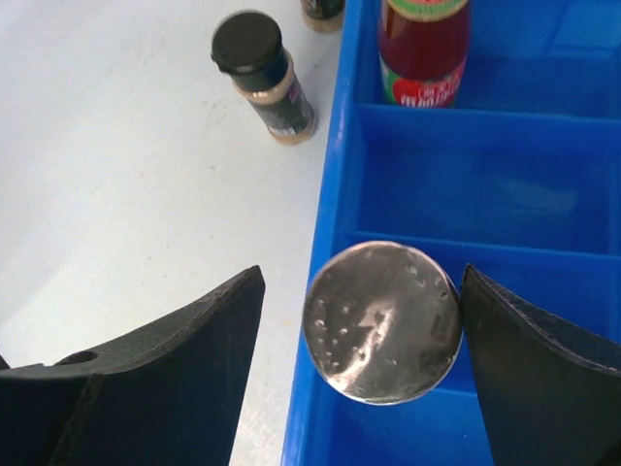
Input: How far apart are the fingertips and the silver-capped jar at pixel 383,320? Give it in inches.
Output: Around 0.9 in, I'd say.
